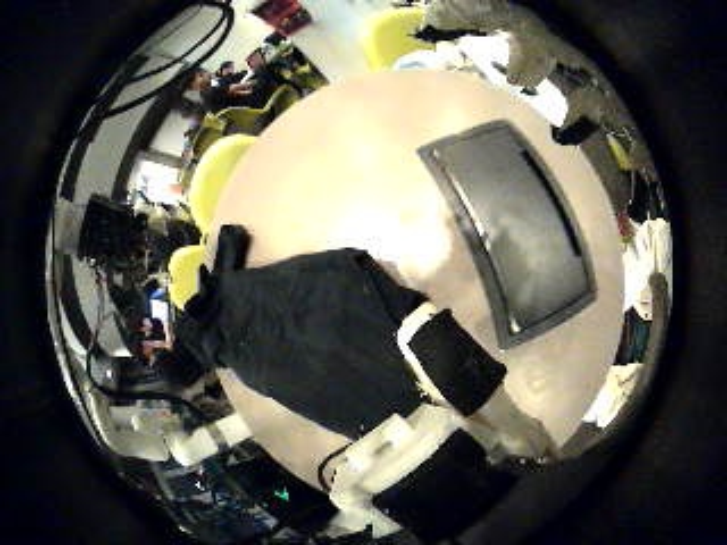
the spot at pixel (375, 407) range from camera: 15.5cm
distance camera to the spot at pixel (485, 341): 12.7cm
the spot at pixel (244, 164) rearward offset from the spot at pixel (491, 207): 23.1cm
